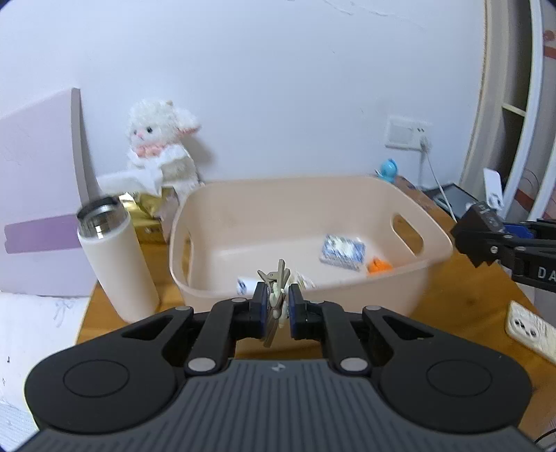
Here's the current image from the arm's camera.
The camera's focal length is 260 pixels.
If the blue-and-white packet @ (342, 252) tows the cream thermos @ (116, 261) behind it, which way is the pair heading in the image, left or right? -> right
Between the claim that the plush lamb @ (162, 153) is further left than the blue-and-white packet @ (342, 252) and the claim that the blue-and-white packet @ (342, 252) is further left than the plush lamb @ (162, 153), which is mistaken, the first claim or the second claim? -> the second claim
